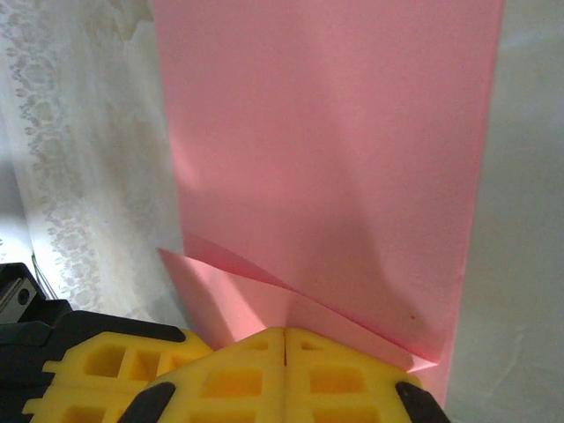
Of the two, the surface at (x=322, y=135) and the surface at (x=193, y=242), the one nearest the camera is the surface at (x=322, y=135).
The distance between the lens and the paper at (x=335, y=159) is 69 millimetres.
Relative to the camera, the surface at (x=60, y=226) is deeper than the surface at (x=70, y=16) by 432 millimetres.
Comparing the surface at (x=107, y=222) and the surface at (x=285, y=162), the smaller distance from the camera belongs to the surface at (x=285, y=162).
